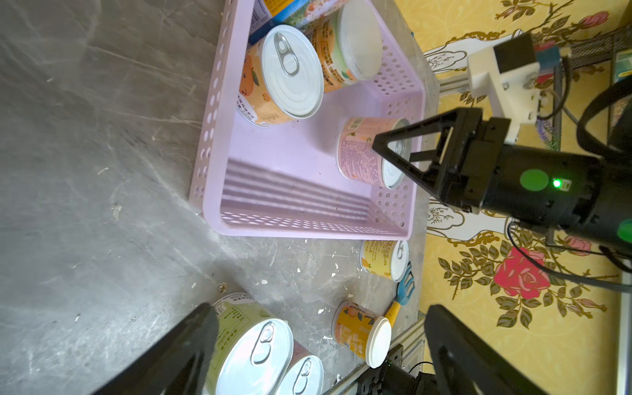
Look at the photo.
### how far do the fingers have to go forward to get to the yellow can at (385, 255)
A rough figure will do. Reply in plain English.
The approach-axis offset between the TCP and the yellow can at (385, 255) is 23 centimetres.

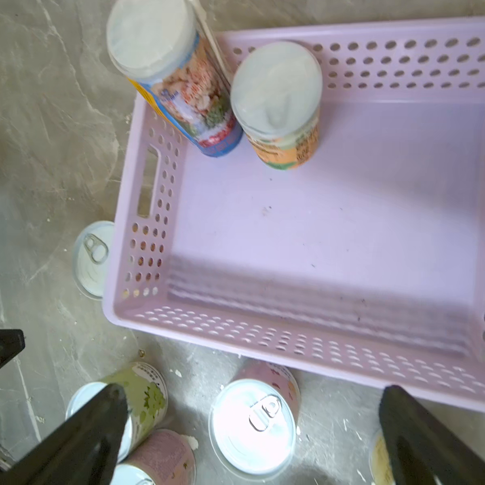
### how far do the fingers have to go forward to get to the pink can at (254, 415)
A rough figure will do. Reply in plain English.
The approach-axis offset between the TCP and the pink can at (254, 415) is 8 centimetres.

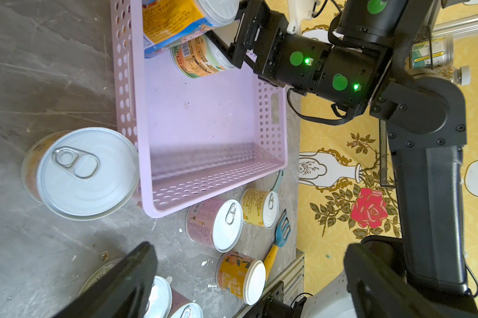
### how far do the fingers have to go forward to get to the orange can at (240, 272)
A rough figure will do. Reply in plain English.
The approach-axis offset between the TCP and the orange can at (240, 272) is 16 centimetres.

